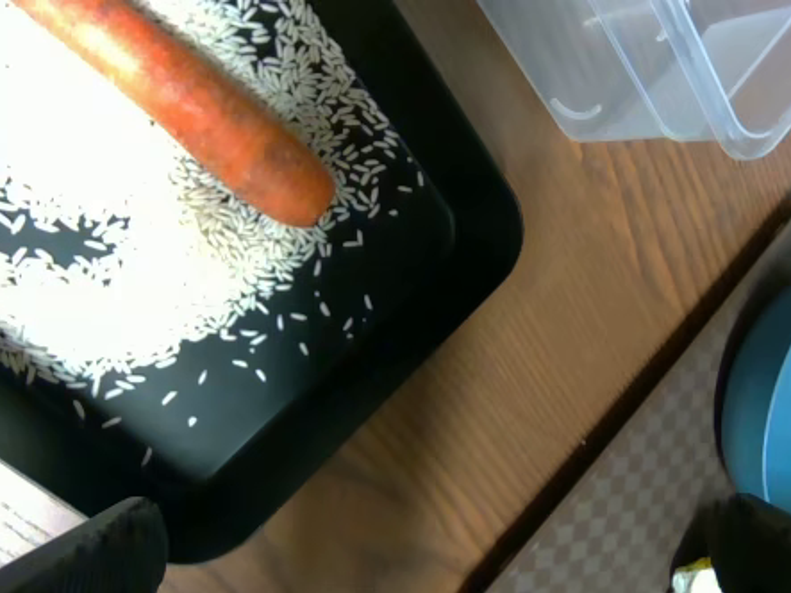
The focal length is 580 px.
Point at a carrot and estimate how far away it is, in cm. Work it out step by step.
Pixel: (215, 118)
Opposite edges: (157, 121), (207, 62)
Size in pixels = √((207 − 157)² + (121 − 62)²) = 77 px
True size ≈ 2.5 cm
Distance = focal length × true size ÷ size in pixels = 580 × 2.5 ÷ 77 = 18.8 cm
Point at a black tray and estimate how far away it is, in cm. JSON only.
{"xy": [231, 465], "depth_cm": 23.4}
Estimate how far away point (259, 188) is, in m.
0.196
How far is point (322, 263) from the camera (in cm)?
23.8
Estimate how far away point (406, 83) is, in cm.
22.0
